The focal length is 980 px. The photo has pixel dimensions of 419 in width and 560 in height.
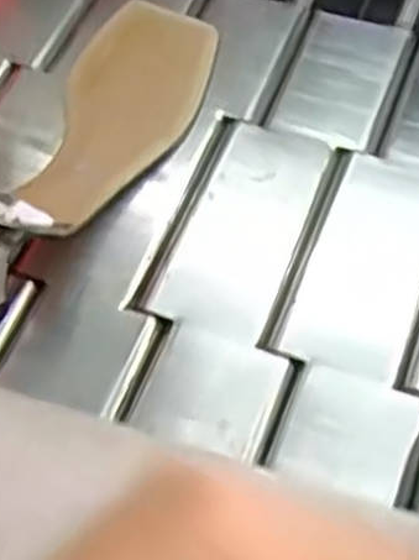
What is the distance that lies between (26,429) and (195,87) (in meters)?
0.232

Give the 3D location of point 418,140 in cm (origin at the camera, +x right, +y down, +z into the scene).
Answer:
(11.1, -7.4, 51.2)

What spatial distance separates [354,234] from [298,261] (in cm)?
3.2

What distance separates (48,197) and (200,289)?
8.6cm

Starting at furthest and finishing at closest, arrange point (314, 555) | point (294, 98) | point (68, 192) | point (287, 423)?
point (294, 98), point (68, 192), point (287, 423), point (314, 555)

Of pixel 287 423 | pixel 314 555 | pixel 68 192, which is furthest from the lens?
pixel 68 192

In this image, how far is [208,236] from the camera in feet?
1.585

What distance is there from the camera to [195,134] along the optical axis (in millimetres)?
517

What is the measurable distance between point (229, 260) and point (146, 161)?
0.072 metres

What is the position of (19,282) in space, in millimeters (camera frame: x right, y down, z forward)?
(-91, 1, 474)

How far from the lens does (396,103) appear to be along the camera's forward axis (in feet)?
1.726

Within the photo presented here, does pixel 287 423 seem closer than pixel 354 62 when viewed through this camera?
Yes

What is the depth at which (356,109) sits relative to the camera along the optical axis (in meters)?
0.525

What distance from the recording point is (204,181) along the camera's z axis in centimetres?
50.3

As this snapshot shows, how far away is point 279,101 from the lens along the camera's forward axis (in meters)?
0.529

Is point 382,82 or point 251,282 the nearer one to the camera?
point 251,282

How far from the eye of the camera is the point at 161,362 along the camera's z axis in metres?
0.448

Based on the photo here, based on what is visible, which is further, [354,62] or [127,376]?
[354,62]

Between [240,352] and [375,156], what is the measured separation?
13.6cm

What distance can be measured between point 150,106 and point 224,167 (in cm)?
5.4

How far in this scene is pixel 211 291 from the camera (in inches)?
18.29

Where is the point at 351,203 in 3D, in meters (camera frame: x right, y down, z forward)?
(0.072, -0.039, 0.494)

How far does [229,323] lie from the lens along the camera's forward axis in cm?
45.6
